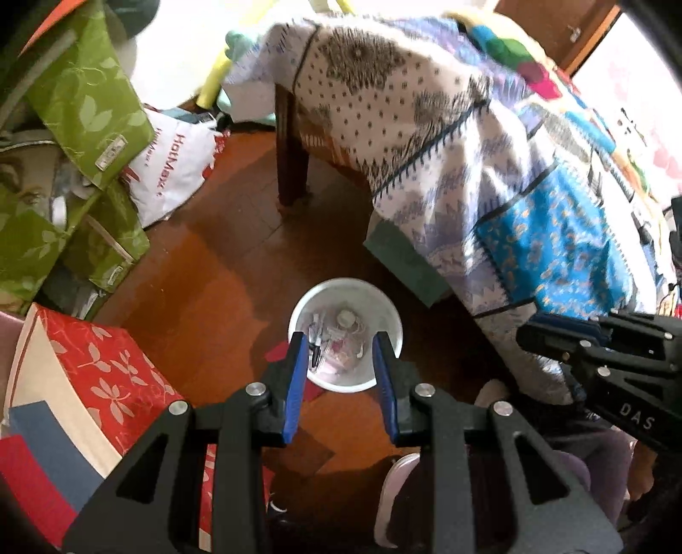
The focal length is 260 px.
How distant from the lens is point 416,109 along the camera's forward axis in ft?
0.703

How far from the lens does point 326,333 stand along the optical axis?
1.796 feet

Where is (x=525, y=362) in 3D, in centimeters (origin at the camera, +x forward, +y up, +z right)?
(29.8, -12.9, 26.9)

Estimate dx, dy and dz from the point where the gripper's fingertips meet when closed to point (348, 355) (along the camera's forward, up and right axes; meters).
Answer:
(0.414, -0.137, 0.016)

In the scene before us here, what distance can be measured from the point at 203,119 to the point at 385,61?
0.701m

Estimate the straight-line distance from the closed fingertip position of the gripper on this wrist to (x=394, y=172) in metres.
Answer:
0.196

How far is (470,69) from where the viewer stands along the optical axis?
185 mm

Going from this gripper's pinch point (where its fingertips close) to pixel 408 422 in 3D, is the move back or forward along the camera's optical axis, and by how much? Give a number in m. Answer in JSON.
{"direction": "back", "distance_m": 0.064}

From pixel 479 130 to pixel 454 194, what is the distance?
76 mm

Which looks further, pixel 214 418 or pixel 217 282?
pixel 217 282

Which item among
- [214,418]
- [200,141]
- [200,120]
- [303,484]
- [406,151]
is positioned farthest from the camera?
[200,120]

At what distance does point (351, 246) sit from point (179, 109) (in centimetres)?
70.2

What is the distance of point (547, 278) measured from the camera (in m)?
0.238

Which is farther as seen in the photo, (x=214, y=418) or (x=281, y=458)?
(x=281, y=458)

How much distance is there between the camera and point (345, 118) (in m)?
0.276

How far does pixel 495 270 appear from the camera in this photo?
278 mm

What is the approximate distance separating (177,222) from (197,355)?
351 millimetres

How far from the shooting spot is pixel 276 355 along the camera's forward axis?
544mm

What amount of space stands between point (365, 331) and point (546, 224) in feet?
1.329

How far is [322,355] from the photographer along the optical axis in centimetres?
53.5

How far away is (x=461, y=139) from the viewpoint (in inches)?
8.14

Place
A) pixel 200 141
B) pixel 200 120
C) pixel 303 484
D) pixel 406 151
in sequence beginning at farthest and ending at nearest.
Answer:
pixel 200 120
pixel 200 141
pixel 303 484
pixel 406 151

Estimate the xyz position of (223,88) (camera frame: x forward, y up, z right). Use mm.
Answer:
(301, 290, -183)

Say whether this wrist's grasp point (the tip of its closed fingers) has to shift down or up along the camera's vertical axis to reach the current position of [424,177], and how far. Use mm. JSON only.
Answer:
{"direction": "up", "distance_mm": 131}

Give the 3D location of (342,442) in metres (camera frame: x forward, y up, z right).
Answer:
(0.506, -0.379, 0.001)

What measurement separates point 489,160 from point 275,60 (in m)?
0.299
